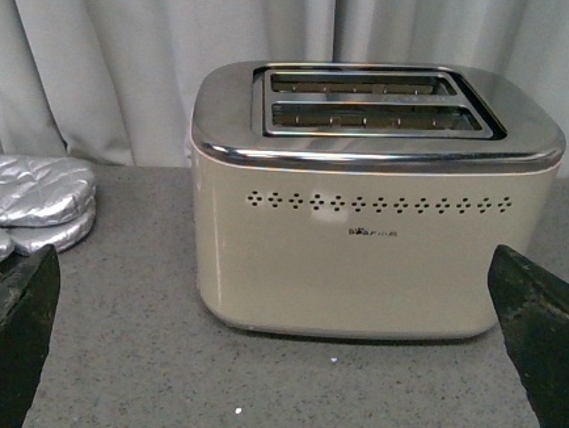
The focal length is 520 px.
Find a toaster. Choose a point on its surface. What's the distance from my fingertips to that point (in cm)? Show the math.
Where the fingertips would meet: pixel (261, 259), depth ≈ 10.0 cm
Toaster: pixel (378, 239), depth ≈ 34.3 cm
Ahead = object depth - fingertip depth = 34.3 - 10.0 = 24.3 cm
Right of the fingertips ≈ 9.6 cm
Down from the fingertips ≈ 4.2 cm
Straight-line distance = √(ahead² + right² + down²) = √(24.3² + 9.6² + 4.2²) = 26.5 cm
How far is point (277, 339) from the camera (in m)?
0.412
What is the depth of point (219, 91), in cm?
39.5
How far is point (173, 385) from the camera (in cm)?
38.0
